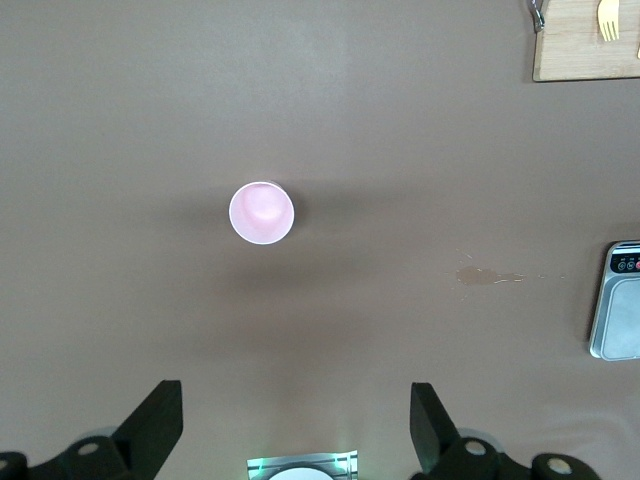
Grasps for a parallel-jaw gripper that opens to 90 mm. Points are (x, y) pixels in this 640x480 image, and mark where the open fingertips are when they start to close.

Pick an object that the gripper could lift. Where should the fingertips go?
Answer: [[228, 203], [295, 223]]

